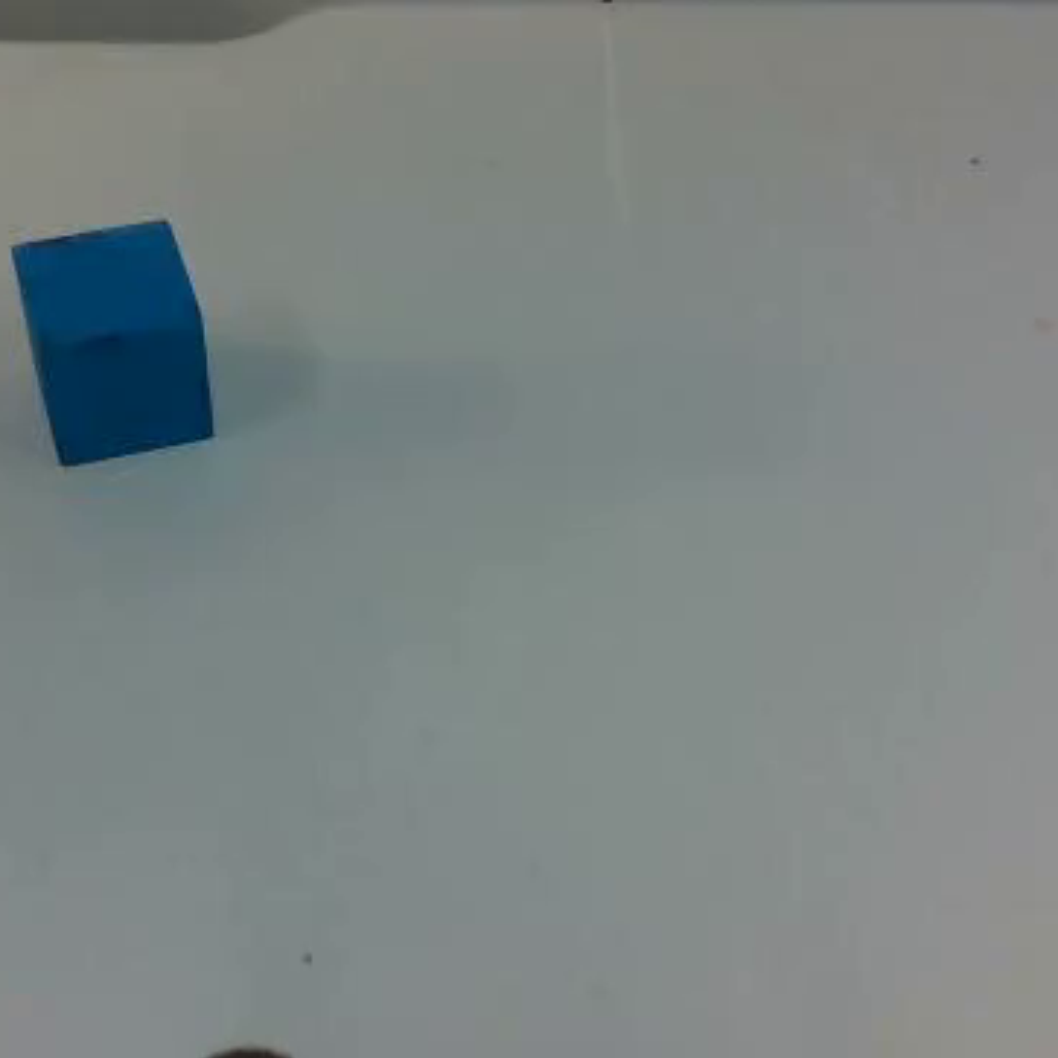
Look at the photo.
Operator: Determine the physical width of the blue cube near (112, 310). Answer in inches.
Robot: around 2.0 inches
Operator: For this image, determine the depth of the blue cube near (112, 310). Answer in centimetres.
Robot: around 53.0 centimetres
